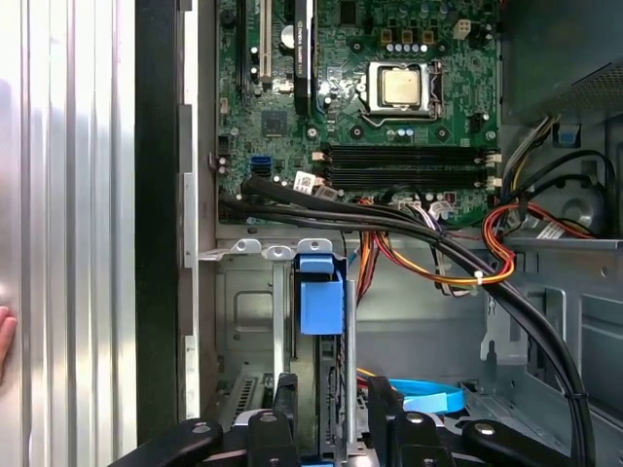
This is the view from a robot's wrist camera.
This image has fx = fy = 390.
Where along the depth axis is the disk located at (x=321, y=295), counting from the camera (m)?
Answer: 0.192 meters
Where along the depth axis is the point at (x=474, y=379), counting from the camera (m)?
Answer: 0.355 meters
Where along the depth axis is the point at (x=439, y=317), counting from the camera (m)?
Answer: 0.355 meters
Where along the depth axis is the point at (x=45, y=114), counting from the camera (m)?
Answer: 0.340 meters
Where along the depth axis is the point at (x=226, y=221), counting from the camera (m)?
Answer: 0.330 meters
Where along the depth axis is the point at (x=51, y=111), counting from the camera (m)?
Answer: 0.340 meters
